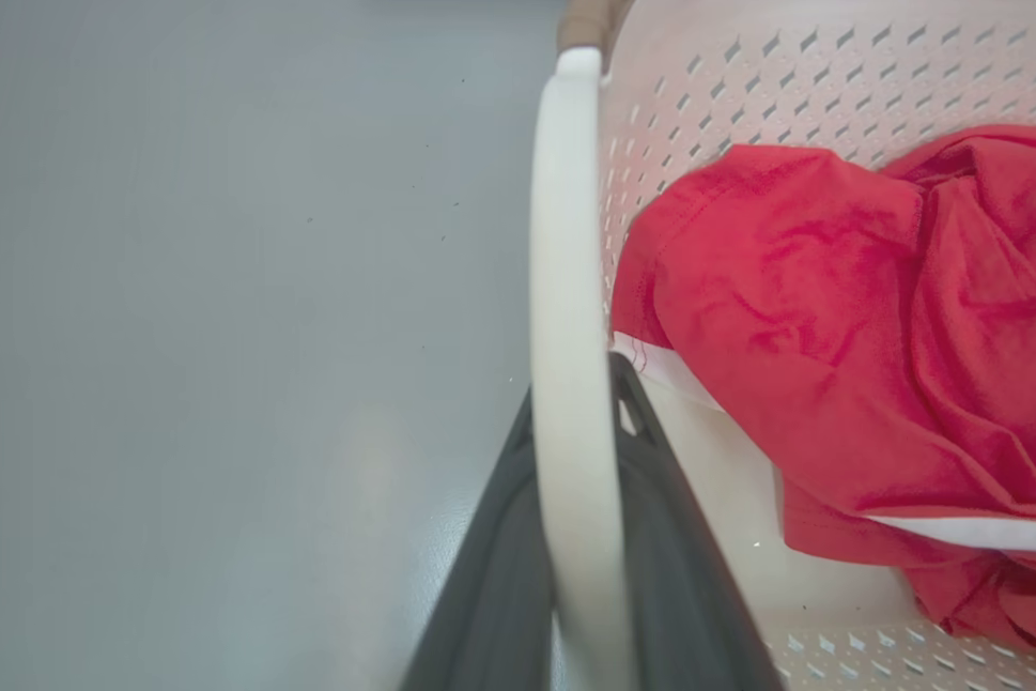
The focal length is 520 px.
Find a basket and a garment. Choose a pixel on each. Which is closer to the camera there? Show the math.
Basket: pixel (855, 36), depth ≈ 16.1 cm
Garment: pixel (969, 323), depth ≈ 18.3 cm
Compare the depths: 16.1 < 18.3
Closer to the camera: basket
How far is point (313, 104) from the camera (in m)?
0.262
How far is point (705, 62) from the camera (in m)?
0.158
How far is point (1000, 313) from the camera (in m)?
0.179
